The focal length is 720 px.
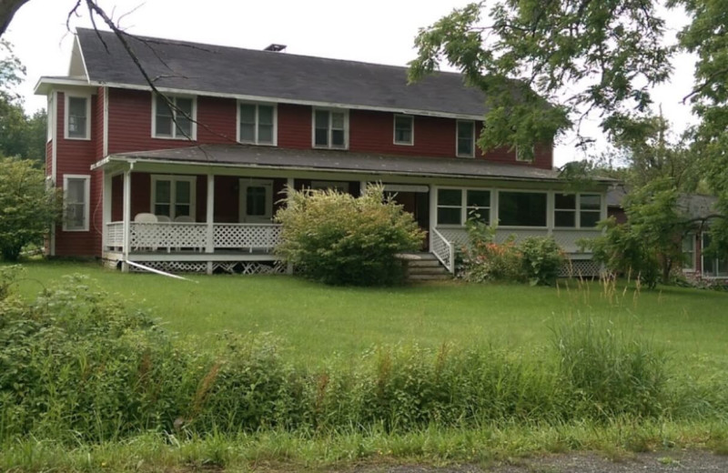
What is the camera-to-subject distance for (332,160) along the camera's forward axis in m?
23.7

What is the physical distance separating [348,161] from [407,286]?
20.3 feet

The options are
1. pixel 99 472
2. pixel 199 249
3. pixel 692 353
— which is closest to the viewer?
pixel 99 472

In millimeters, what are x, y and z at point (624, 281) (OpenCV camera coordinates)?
(9256, 1599, 25641)

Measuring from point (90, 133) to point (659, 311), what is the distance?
60.9ft

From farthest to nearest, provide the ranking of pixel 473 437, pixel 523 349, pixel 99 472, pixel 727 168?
pixel 727 168 > pixel 523 349 > pixel 473 437 > pixel 99 472

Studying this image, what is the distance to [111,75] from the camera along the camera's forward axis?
2255cm

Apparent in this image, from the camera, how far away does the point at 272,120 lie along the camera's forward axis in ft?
81.9

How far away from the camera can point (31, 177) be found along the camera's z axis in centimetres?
2325

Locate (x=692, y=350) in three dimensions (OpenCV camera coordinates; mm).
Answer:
(4557, 1586, 10031)

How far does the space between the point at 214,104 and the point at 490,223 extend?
10.1m

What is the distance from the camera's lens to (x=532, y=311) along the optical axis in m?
14.8

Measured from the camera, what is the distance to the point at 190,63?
2538 centimetres

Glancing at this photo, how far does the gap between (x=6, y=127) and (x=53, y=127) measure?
750 inches

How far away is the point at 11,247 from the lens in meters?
22.7

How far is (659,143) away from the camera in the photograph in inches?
1512

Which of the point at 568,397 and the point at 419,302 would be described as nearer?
the point at 568,397

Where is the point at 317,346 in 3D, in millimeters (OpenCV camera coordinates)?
(-593, 1387, 9133)

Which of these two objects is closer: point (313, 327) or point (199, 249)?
point (313, 327)

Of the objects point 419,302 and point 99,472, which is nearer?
point 99,472

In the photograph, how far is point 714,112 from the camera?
17.1 metres

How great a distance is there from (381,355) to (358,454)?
5.11 ft

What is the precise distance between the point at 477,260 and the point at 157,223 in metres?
9.60
